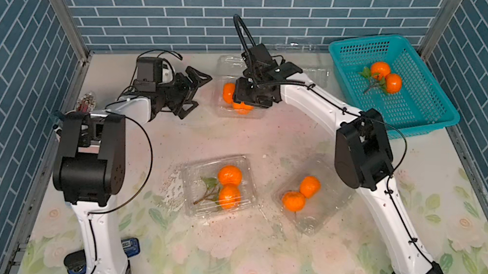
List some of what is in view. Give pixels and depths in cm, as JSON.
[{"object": "front left orange pair", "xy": [225, 189], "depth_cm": 86.6}, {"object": "middle orange pair with leaves", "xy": [379, 70], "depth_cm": 112.9}, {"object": "front right orange pair", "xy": [294, 201], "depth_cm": 85.3}]
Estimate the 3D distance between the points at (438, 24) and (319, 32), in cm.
37.7
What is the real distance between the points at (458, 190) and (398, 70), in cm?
39.6
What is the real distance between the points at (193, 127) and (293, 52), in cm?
44.8
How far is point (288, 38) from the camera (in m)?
1.23
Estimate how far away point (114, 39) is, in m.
1.23
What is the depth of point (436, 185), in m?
0.94
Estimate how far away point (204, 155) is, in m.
0.99
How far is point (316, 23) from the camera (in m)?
1.19
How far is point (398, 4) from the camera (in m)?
1.13
